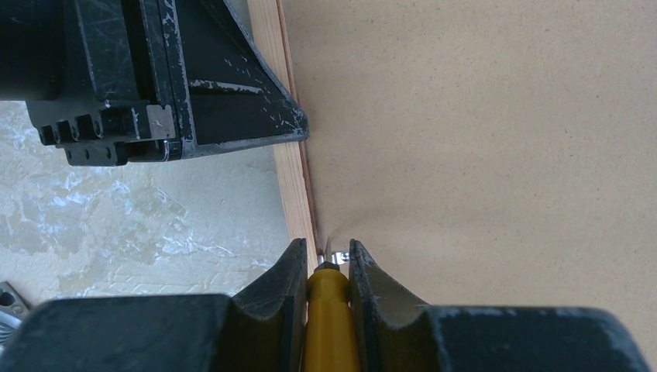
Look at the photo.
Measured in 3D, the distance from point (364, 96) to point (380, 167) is 0.04 m.
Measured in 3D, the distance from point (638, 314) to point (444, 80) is 0.20 m.
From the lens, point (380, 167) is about 0.19 m away.
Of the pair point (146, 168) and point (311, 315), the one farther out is point (146, 168).
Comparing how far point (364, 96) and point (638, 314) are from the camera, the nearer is point (364, 96).
